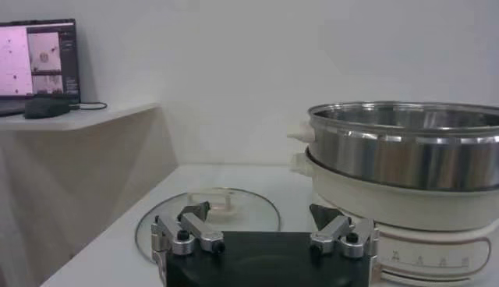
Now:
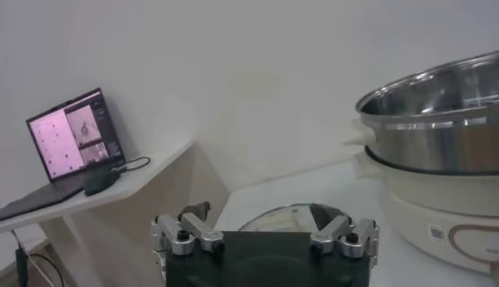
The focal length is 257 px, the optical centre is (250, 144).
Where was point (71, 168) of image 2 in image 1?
[16, 92]
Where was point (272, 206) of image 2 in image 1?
[213, 185]
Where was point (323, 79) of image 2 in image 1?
[296, 84]
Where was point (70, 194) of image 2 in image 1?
[7, 113]
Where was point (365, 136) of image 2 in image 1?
[306, 134]
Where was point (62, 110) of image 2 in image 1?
[25, 28]
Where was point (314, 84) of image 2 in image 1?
[287, 86]
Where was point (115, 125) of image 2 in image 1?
[80, 62]
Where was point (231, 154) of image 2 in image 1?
[190, 127]
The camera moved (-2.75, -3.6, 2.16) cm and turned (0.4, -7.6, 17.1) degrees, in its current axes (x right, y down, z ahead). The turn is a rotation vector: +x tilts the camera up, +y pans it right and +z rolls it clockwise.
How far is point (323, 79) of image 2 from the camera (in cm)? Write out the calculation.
Match in image 1: (296, 84)
Lens distortion: small
Corrected for the turn = (296, 84) rotated by (-0.4, 7.6, -17.1) degrees = (311, 68)
Shift in x = 311 - 323 = -12 px
Pixels from centre = 311 - 250 = 61 px
Depth = (focal length * move right - pixels from centre * move ahead) / shift = (257 * (-2.75) - 61 * 2.16) / (-12) = (-706.75 - 131.76) / (-12) = -838.51 / (-12) = 69.9 cm
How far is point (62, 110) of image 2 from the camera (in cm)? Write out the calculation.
Match in image 1: (25, 28)
Lens distortion: small
Corrected for the turn = (25, 28) rotated by (-0.4, 7.6, -17.1) degrees = (59, 101)
Shift in y = 101 - 110 = -9 px, too small to triangulate
Estimated depth: about 88.0 cm
